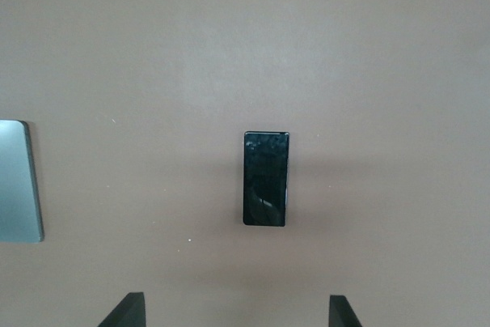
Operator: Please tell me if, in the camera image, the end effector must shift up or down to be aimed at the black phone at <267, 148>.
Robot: Up
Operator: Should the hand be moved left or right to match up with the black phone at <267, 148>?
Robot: Right
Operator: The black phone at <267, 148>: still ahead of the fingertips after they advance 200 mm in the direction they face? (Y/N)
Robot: Y
